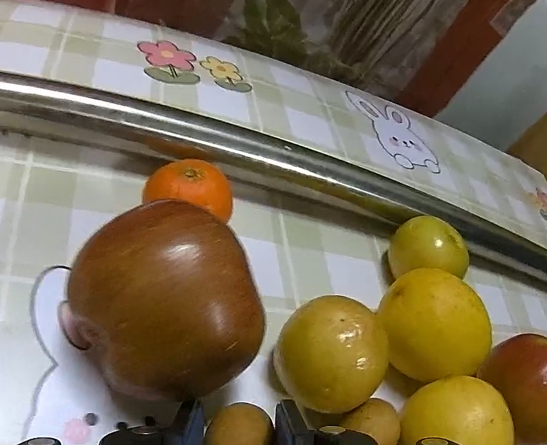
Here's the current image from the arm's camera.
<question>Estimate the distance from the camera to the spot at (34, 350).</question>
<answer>~150 millimeters</answer>
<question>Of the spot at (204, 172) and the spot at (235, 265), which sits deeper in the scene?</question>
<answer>the spot at (204, 172)</answer>
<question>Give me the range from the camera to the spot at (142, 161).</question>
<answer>~231 millimeters</answer>
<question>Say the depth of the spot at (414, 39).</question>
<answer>~602 millimeters</answer>
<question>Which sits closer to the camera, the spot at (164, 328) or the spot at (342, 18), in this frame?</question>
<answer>the spot at (164, 328)</answer>
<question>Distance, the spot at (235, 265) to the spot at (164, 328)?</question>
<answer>~30 millimeters</answer>
